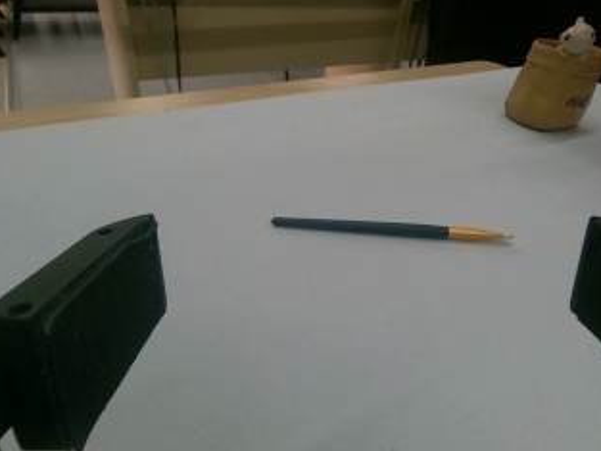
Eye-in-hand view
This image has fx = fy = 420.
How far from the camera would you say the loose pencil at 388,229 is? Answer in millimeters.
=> 253 millimeters.
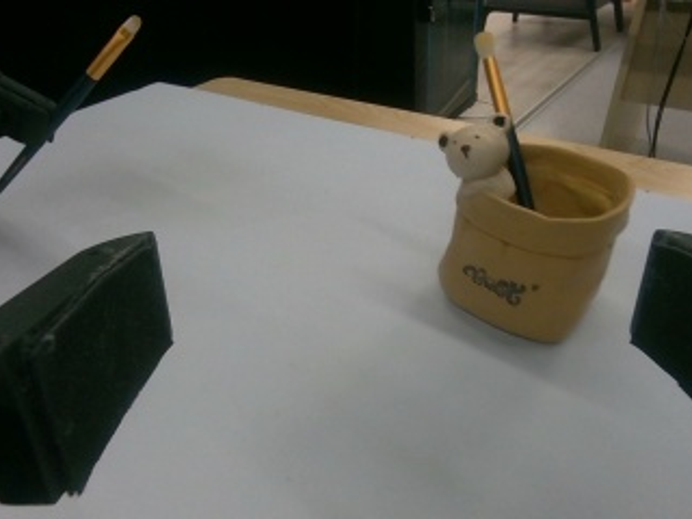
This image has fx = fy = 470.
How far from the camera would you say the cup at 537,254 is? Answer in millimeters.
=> 204 millimeters.
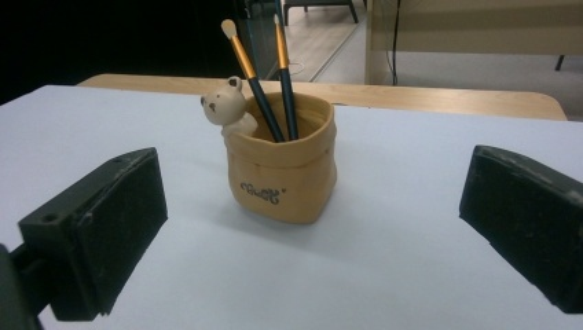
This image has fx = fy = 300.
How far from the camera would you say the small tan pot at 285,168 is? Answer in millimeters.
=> 191 millimeters.
